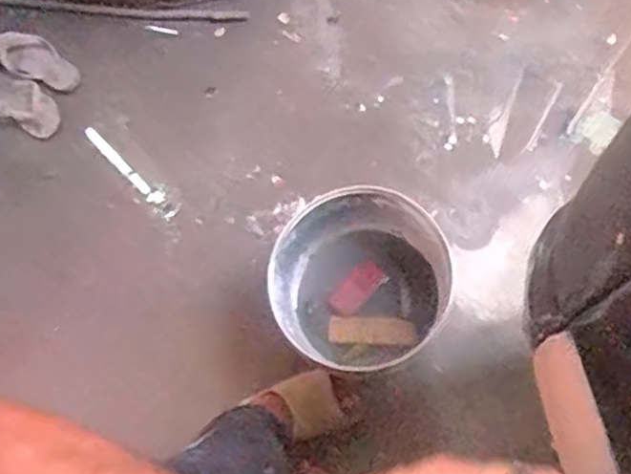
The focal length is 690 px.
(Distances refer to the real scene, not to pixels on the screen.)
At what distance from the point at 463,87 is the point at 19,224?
100.1 centimetres

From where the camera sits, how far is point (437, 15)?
1.58 meters

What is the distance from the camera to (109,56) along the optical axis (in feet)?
5.12

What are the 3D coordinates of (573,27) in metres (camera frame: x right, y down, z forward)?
(0.594, -0.483, 1.506)

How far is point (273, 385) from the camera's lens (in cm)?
134.2

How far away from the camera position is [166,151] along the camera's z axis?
151.4cm

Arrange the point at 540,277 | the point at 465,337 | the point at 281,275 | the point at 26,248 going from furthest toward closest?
1. the point at 26,248
2. the point at 465,337
3. the point at 281,275
4. the point at 540,277

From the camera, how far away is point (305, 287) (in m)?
1.26

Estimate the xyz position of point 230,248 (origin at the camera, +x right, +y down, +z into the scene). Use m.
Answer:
(-0.173, 0.023, 1.444)

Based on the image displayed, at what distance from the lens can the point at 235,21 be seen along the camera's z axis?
1615 millimetres

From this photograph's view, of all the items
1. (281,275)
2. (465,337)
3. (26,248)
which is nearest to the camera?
(281,275)

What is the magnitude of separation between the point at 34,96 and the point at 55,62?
0.09 m

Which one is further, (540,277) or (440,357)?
(440,357)

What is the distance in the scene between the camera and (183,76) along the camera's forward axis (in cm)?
155.8

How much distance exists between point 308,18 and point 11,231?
2.622 ft

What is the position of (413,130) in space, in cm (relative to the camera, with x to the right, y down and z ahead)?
(21.7, -23.4, 148.7)

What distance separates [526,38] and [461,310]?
673mm

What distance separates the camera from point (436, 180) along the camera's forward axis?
1.45m

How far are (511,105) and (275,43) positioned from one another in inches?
22.14

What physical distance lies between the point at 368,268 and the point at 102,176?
63.4 centimetres

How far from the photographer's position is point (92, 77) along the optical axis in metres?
1.55

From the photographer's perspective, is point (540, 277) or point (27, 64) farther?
point (27, 64)

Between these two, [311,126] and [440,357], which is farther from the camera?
[311,126]
